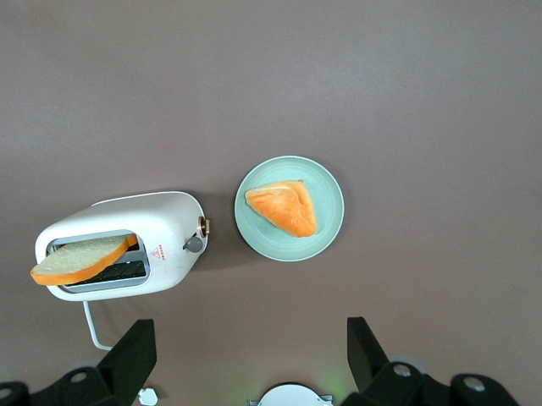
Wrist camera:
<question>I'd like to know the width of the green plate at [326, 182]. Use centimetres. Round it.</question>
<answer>20 centimetres</answer>
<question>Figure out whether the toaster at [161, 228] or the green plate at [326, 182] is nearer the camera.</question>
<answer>the toaster</answer>
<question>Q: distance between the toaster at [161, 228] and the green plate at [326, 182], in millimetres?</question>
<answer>297 millimetres</answer>
